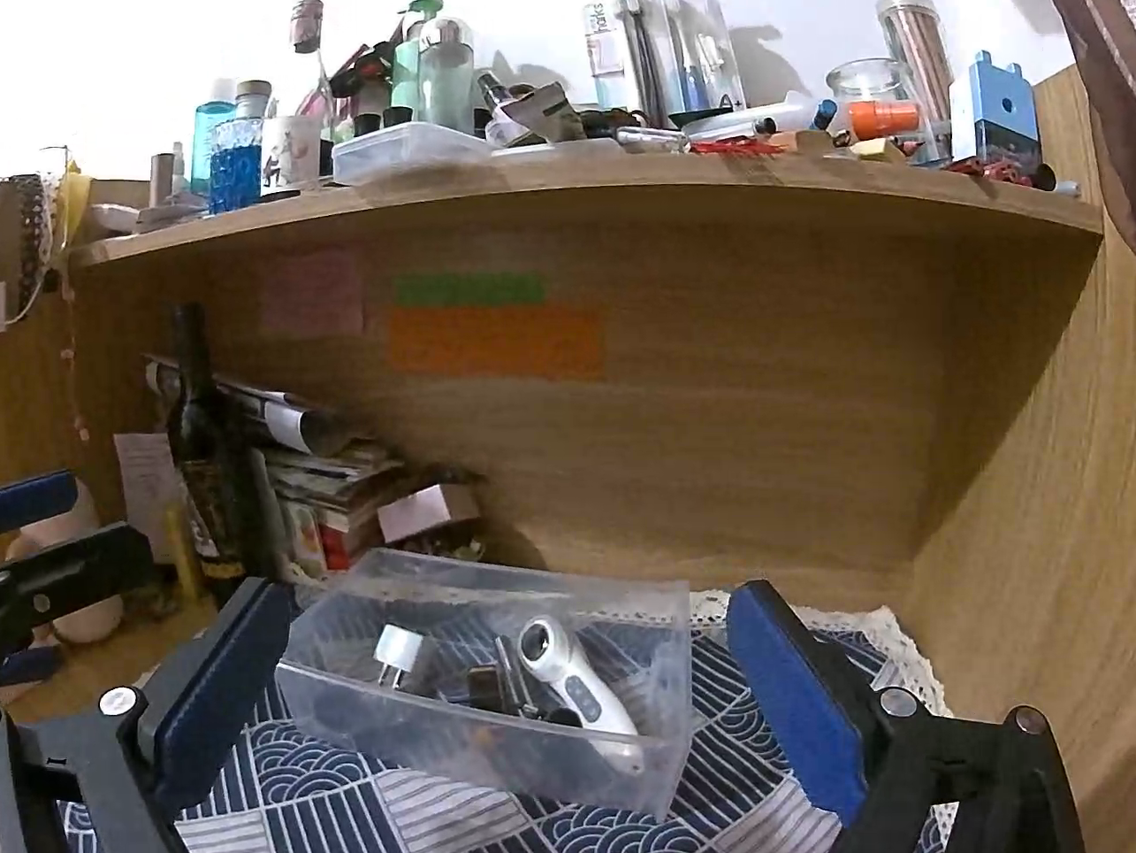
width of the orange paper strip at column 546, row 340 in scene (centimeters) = 6.2
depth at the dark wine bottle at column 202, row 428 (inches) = 16.4
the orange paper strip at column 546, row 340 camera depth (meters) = 0.476
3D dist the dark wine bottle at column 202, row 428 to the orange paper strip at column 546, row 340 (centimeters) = 31.1
